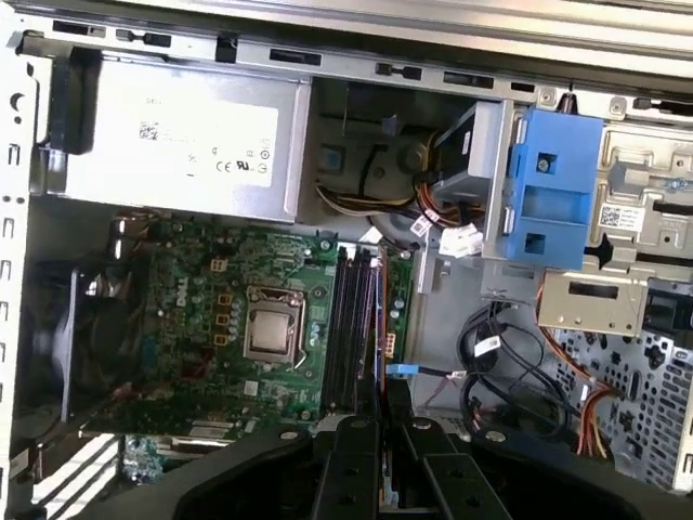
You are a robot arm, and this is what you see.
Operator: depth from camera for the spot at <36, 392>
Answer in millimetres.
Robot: Approximately 247mm.
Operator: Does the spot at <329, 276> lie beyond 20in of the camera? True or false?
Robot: False
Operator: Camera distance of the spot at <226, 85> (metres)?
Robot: That's 0.233m.
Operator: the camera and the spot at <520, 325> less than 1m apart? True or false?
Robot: True
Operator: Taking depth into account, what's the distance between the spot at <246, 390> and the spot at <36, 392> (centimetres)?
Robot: My estimate is 17.6cm.
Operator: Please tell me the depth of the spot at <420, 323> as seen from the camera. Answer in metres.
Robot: 0.405m from the camera.
